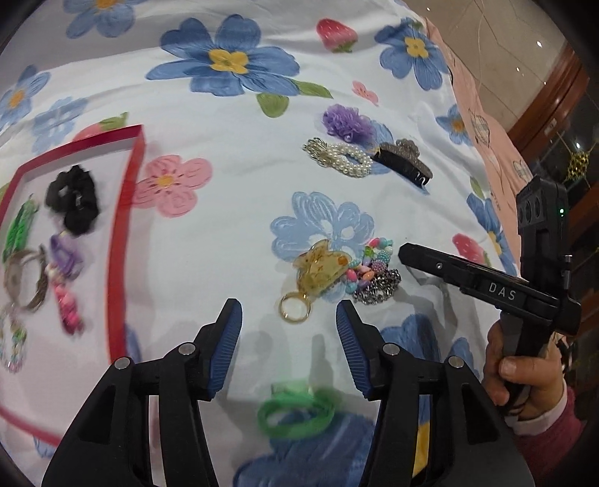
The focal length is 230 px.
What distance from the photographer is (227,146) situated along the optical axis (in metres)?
0.225

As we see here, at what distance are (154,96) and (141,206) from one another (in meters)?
0.188

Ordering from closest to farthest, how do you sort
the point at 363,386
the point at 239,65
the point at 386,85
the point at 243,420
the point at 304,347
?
the point at 363,386, the point at 243,420, the point at 304,347, the point at 239,65, the point at 386,85

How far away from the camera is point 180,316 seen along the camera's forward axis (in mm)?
141

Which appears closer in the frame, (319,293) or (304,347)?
(304,347)

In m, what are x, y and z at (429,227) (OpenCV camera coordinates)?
(0.185, -0.024, 0.262)

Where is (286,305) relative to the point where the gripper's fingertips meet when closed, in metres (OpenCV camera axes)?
(-0.001, 0.008, 0.036)

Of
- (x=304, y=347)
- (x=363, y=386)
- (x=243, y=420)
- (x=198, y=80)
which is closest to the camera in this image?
(x=363, y=386)

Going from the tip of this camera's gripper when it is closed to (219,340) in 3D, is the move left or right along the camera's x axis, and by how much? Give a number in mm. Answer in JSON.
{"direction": "left", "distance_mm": 27}

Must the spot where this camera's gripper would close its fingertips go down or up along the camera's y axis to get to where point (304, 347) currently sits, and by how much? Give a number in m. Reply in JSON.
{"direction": "down", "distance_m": 0.036}

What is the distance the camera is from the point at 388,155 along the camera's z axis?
0.290 meters

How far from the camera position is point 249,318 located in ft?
0.506

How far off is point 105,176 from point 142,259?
4.51 inches

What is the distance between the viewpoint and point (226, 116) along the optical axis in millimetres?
246

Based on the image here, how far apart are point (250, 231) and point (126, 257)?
105mm

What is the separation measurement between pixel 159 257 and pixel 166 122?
0.569 feet

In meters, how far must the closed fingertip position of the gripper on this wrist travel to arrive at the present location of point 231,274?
0.058

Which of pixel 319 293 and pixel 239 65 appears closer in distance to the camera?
pixel 319 293

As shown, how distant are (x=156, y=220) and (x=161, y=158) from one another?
0.256ft

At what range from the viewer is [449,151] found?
0.441m

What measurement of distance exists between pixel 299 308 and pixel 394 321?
0.085 metres

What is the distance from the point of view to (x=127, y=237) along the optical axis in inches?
6.10

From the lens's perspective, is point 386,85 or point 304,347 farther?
point 386,85

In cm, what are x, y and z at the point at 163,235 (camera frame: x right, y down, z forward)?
(-10.0, -0.9, 16.6)

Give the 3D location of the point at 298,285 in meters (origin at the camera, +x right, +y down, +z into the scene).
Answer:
(0.007, 0.030, 0.177)

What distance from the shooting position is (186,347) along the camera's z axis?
75 millimetres

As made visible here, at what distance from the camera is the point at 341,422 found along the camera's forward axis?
0.106 m
